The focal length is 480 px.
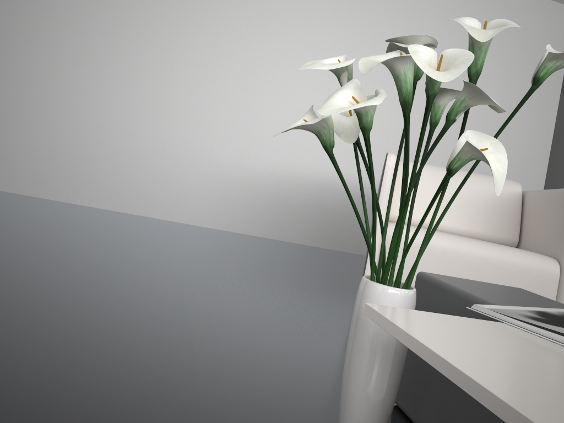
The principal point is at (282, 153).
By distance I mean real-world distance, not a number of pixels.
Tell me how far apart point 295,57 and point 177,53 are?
2.97ft

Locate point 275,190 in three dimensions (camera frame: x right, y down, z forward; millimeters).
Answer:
(-53, 290, 3746)

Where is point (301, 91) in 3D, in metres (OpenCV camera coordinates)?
(0.15, -0.48, 3.80)

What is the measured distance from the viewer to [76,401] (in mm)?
868

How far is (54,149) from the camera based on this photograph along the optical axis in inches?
134

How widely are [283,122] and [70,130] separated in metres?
1.54

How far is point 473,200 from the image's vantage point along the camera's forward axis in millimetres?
2424

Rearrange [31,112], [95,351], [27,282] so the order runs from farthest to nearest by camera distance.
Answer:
[31,112], [27,282], [95,351]

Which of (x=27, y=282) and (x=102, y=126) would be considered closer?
(x=27, y=282)

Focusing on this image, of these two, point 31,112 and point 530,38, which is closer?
point 31,112

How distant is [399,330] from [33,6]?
359 centimetres

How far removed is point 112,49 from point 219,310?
2504 millimetres

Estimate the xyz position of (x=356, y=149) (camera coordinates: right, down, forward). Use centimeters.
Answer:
(15, -1, 95)

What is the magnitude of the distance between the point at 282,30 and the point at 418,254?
10.2ft

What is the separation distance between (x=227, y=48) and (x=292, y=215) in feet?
4.52

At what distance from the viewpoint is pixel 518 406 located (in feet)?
1.34

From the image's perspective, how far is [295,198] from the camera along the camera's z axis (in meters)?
3.78

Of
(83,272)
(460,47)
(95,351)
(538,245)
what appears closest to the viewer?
(95,351)

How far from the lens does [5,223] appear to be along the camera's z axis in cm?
229

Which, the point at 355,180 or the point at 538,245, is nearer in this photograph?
the point at 538,245

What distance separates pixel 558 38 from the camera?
431 centimetres

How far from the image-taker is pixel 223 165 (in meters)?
3.66

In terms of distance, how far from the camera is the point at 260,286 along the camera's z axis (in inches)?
81.4
